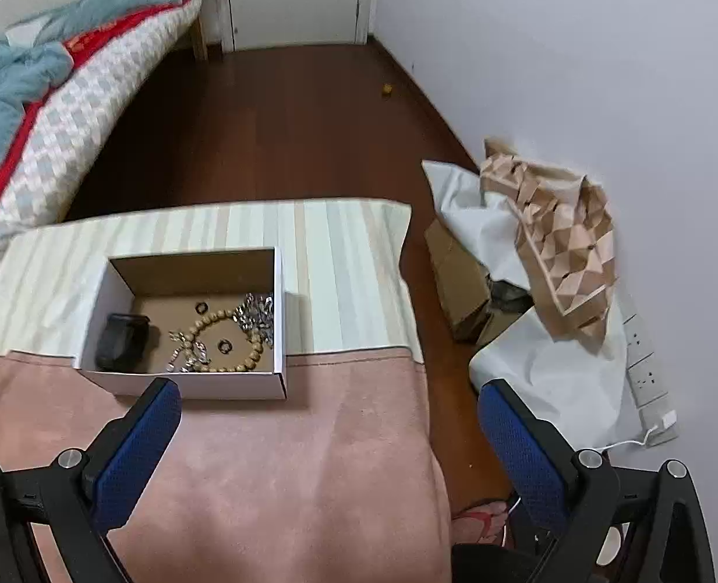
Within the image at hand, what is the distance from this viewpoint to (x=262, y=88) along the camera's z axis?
1487mm

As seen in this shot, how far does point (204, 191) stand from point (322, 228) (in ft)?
2.708

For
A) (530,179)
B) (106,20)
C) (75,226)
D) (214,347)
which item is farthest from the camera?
(106,20)

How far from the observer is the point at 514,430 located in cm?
9.0

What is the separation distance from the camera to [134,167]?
3.638ft

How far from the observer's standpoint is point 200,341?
1.073 feet

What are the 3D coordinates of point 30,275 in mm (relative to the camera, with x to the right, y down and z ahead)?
(-446, -17, 337)

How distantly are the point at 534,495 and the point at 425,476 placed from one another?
23.9 centimetres

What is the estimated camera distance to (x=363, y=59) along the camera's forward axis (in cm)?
178.4

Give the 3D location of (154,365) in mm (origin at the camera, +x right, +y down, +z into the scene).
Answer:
(-200, 75, 307)

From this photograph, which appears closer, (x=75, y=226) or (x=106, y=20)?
(x=75, y=226)

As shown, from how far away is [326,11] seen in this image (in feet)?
5.638

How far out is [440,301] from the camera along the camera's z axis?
2.738ft

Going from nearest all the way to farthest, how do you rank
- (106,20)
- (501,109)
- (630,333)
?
(630,333) → (501,109) → (106,20)

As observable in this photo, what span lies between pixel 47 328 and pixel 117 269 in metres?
0.138

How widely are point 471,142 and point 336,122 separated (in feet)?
1.825

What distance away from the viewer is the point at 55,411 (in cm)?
25.8

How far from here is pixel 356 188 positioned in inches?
44.38

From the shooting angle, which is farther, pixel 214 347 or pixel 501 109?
pixel 501 109

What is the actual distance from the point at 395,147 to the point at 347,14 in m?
1.291

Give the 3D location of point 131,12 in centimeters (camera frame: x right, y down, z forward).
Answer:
(-100.5, -127.5, 100.9)

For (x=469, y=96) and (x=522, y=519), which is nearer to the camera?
(x=522, y=519)

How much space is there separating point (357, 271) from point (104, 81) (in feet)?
2.812
